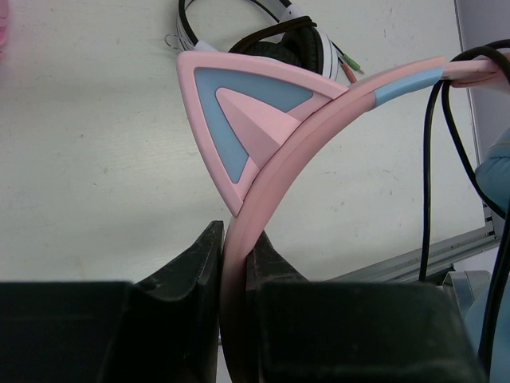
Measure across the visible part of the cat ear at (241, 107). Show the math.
True size ≈ 4.1 cm
Endpoints: (180, 54), (282, 144)
Apparent size = √((282 - 180)² + (144 - 54)²) = 136 px
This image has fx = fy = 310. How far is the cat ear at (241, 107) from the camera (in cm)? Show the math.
Depth = focal length × true size / apparent size = 310 × 4.1 / 136 = 9.3 cm
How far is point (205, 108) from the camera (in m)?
0.097
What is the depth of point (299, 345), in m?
0.031
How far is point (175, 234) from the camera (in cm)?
38.1
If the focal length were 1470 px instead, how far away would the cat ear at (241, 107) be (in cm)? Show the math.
Depth = focal length × true size / apparent size = 1470 × 4.1 / 136 = 44.3 cm
